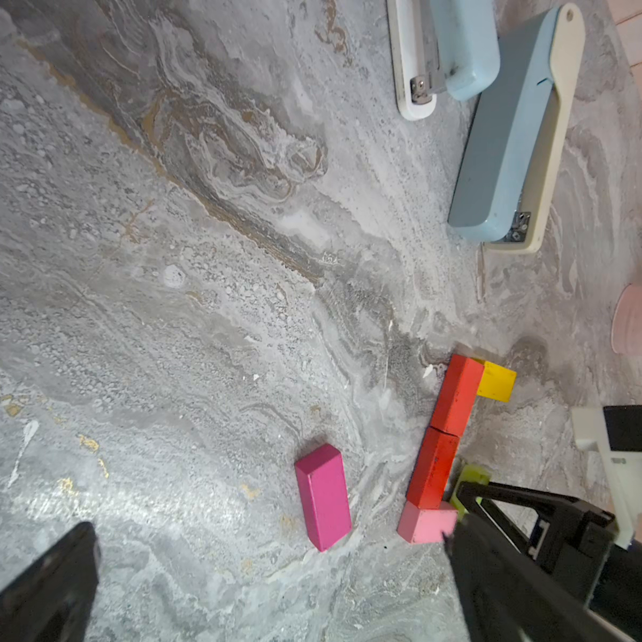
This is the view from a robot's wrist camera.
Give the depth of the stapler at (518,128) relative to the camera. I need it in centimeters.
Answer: Somewhere near 23.7 centimeters.
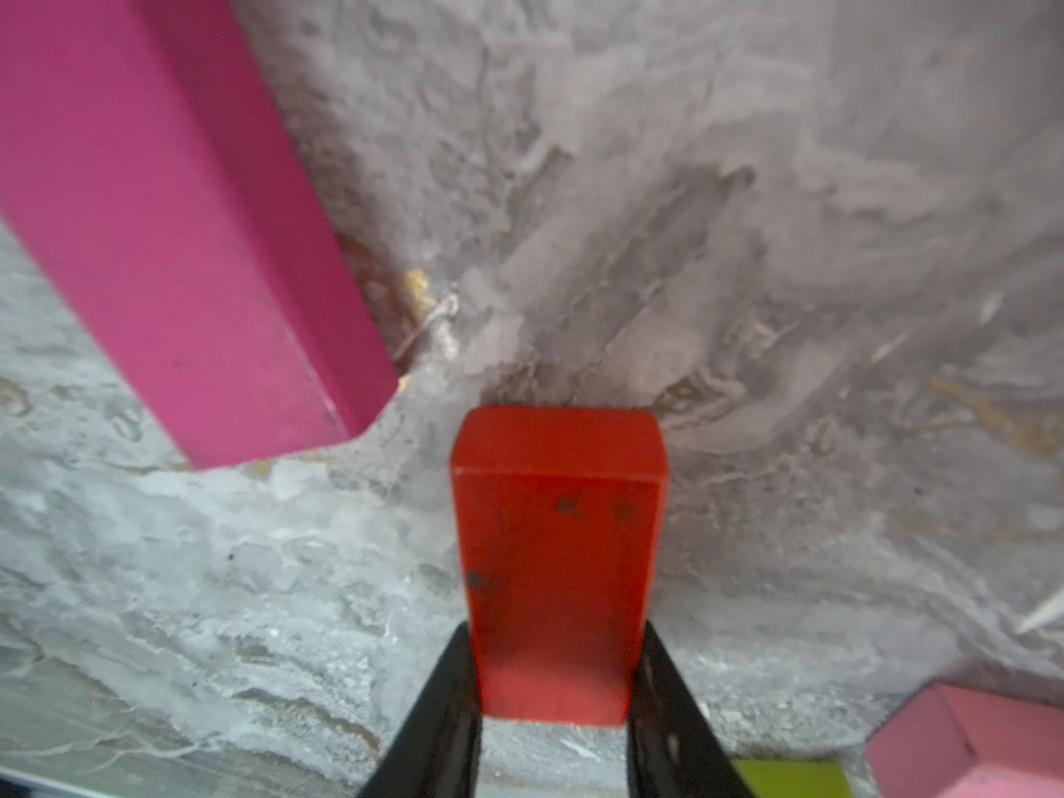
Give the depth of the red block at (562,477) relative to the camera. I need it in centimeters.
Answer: Somewhere near 5.8 centimeters.
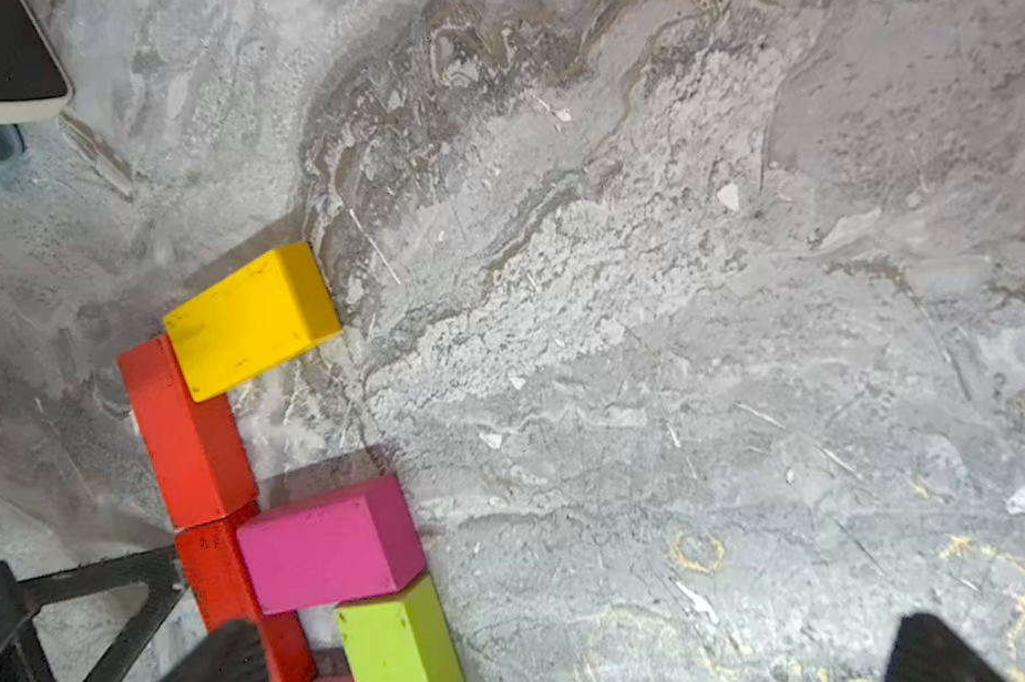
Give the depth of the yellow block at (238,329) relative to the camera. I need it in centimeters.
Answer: Somewhere near 23.2 centimeters.
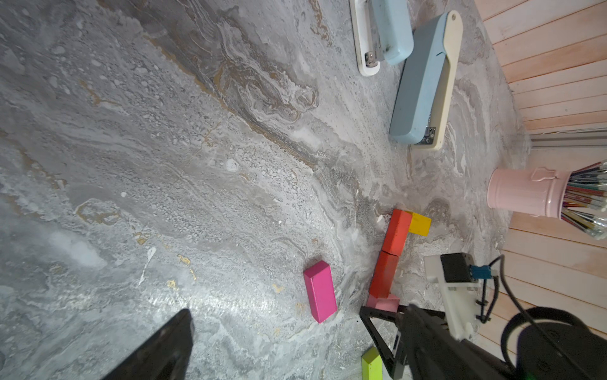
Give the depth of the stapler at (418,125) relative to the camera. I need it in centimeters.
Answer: Somewhere near 25.3 centimeters.
